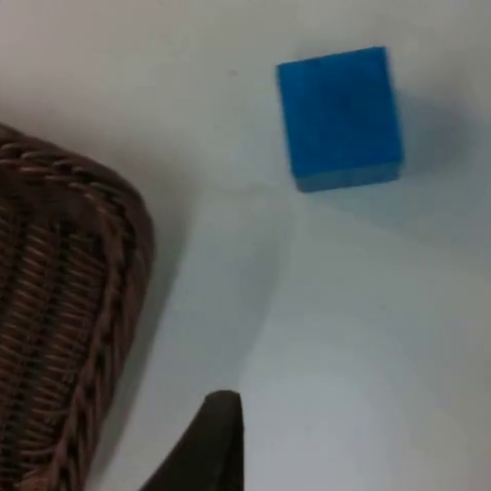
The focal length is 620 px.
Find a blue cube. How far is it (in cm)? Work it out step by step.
Position in the image: (340, 115)
Opposite edges: (331, 54), (350, 186)
Span in pixels = √((350 − 331)² + (186 − 54)²) = 133 px
Actual span ≈ 6.2 cm
Distance from the camera = focal length × actual span ÷ span in pixels = 620 × 6.2 ÷ 133 = 28.9 cm
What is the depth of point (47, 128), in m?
0.334
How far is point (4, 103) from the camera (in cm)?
33.8
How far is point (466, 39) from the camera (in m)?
0.312
